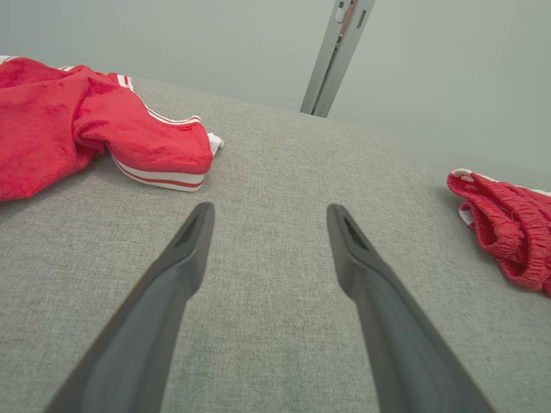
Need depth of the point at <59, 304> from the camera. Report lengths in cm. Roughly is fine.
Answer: I'd estimate 14 cm.
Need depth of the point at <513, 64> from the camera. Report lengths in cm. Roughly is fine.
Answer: I'd estimate 67 cm.
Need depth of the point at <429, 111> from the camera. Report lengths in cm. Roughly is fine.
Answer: I'd estimate 75 cm.
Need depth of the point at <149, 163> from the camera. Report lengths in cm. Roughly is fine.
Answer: I'd estimate 19 cm.
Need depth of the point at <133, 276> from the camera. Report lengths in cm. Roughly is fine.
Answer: I'd estimate 16 cm.
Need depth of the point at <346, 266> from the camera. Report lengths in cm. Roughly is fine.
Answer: I'd estimate 9 cm.
